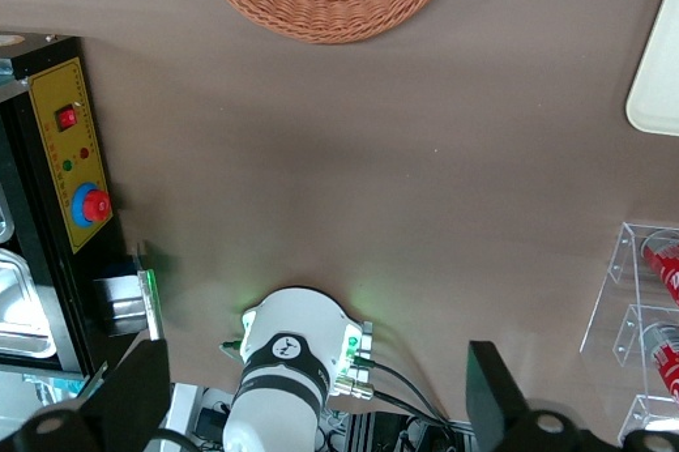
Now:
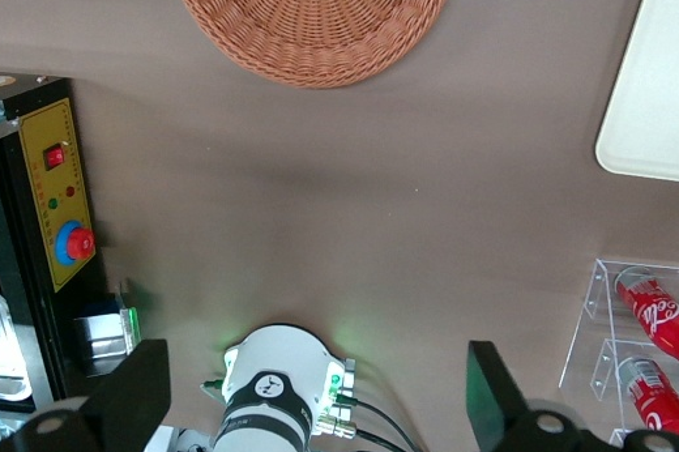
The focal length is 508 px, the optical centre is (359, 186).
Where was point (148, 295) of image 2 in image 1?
[165, 257]
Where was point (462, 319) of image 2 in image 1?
[482, 283]
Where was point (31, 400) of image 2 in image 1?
[56, 358]
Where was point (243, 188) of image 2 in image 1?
[258, 150]
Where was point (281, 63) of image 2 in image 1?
[294, 17]
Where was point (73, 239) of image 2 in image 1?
[89, 201]
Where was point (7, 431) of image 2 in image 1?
[36, 386]
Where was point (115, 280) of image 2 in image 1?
[133, 242]
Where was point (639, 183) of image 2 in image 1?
[671, 143]
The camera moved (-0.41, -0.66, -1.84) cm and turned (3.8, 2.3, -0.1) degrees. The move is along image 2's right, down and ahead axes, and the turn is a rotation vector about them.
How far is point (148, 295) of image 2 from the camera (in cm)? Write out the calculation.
Match in image 1: (165, 257)
Lens distortion: small
Without the rotation = (165, 257) rotated by (-3.8, -2.3, 0.1) degrees = (139, 293)
Disparity in x = 139 - 148 = -9 px, too small to triangulate
Depth ≈ 77.1 cm
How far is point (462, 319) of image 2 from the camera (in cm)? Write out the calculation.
Match in image 1: (482, 283)
Lens distortion: small
Without the rotation = (482, 283) rotated by (-3.8, -2.3, 0.1) degrees = (462, 318)
Disparity in y = 318 - 319 = -1 px, too small to triangulate
Depth ≈ 74.3 cm
